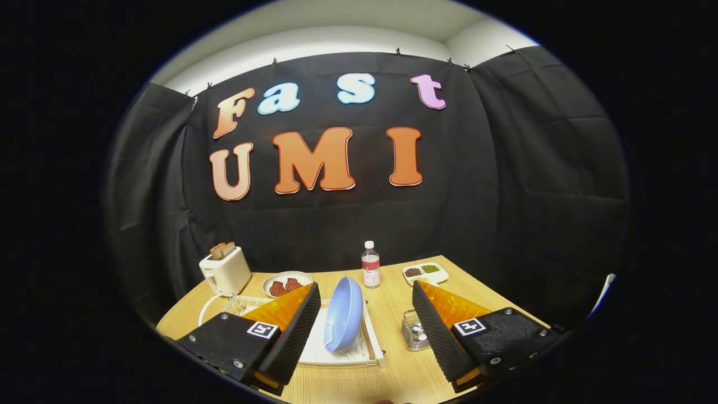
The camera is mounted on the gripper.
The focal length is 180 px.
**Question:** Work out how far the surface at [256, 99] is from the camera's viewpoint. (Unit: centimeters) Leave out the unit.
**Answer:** 63.1

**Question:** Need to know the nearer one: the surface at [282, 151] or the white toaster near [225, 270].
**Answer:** white toaster near [225, 270]

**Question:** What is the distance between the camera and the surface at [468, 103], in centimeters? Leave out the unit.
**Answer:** 69.7

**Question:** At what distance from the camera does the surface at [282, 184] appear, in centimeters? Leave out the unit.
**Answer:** 72.7

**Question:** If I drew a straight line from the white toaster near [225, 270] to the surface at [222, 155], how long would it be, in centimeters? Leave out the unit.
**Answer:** 62.1

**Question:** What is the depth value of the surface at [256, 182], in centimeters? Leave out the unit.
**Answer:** 71.2

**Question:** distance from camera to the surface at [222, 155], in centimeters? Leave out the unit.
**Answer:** 66.1

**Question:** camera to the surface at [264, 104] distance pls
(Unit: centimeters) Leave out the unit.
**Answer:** 64.3

